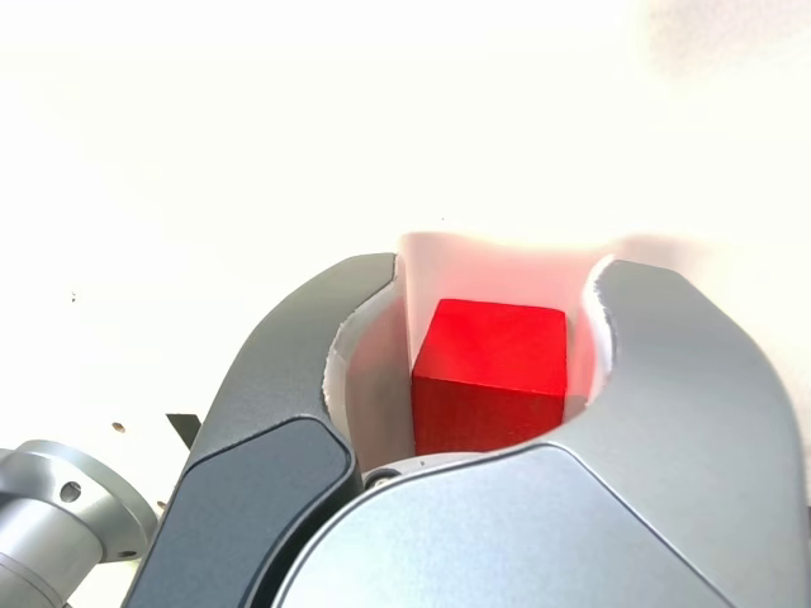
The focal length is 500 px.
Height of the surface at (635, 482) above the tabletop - 9 cm
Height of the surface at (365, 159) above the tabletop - 0 cm
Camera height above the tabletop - 14 cm
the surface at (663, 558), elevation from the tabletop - 10 cm
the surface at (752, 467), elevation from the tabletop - 9 cm
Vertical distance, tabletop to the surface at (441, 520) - 10 cm
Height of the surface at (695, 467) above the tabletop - 9 cm
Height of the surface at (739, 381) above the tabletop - 7 cm
